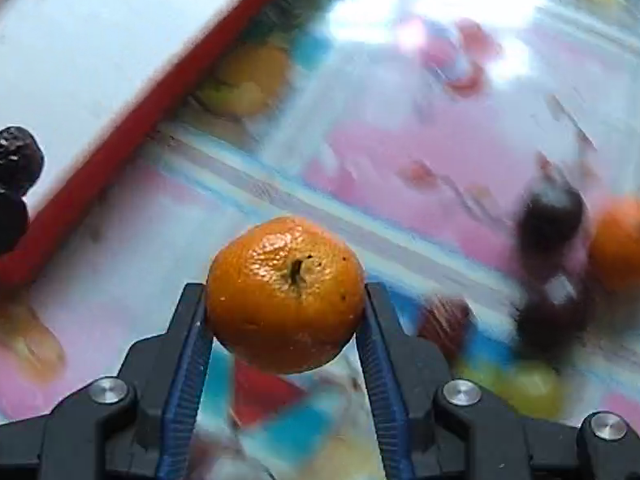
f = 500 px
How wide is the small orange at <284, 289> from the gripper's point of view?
About 35 mm
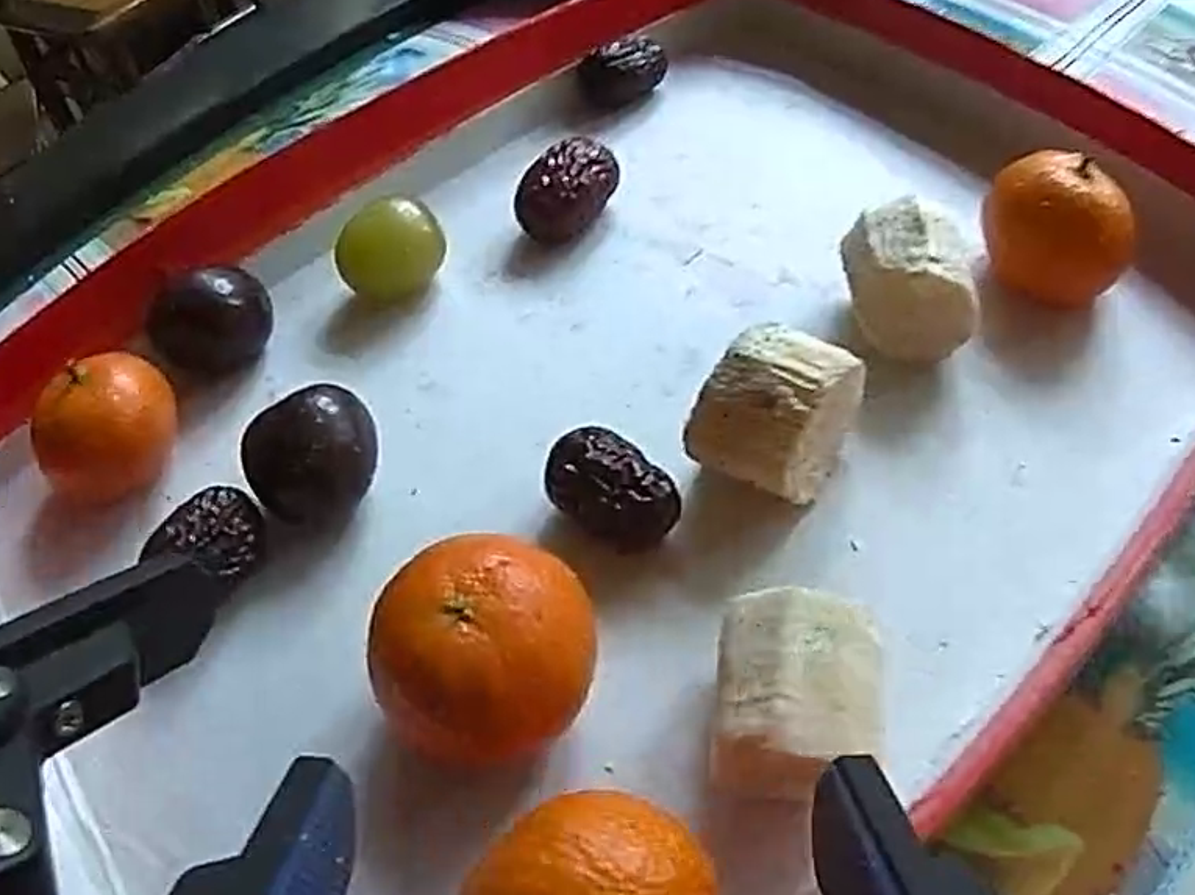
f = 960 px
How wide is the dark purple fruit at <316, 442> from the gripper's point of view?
About 27 mm
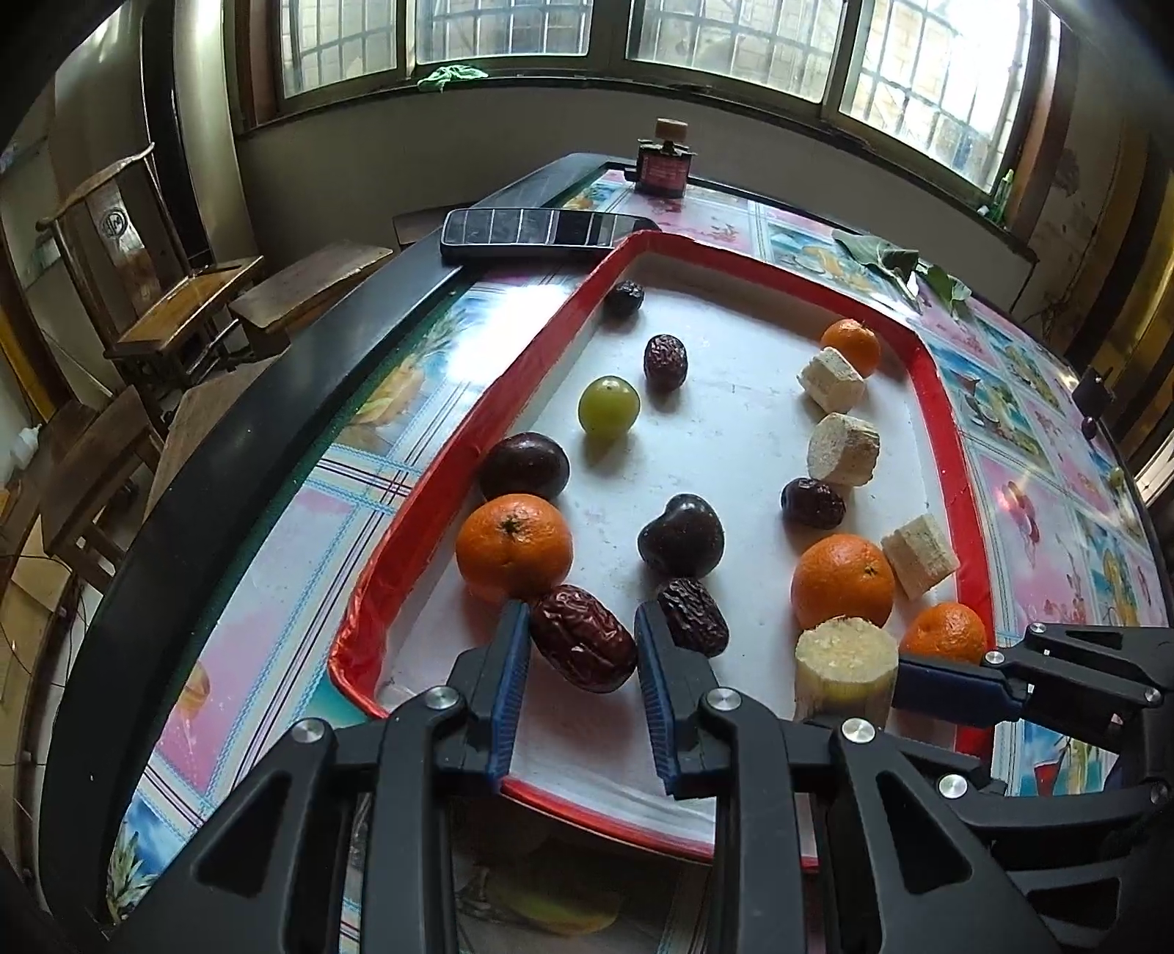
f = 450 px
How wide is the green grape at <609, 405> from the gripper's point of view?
About 22 mm
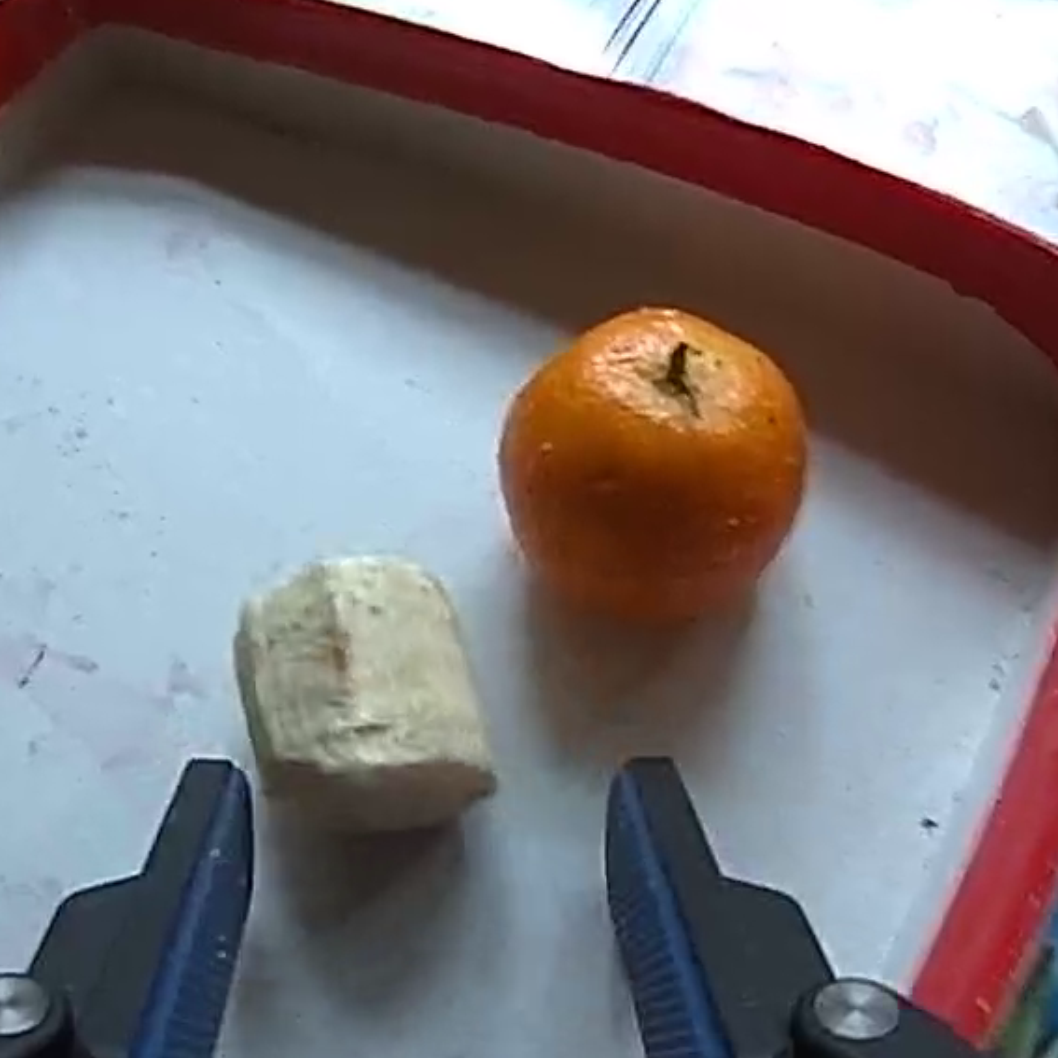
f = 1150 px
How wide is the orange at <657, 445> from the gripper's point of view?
About 35 mm
